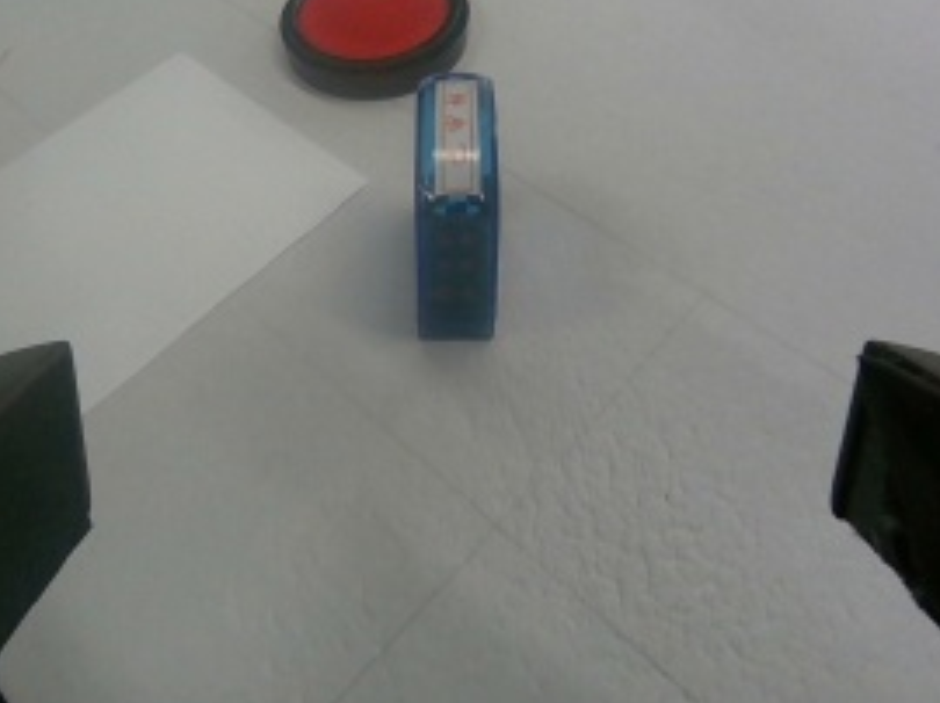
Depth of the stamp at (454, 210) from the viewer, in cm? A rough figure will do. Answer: Roughly 17 cm.
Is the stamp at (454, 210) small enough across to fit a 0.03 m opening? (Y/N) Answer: Y.
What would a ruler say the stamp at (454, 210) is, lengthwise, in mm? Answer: Roughly 70 mm.
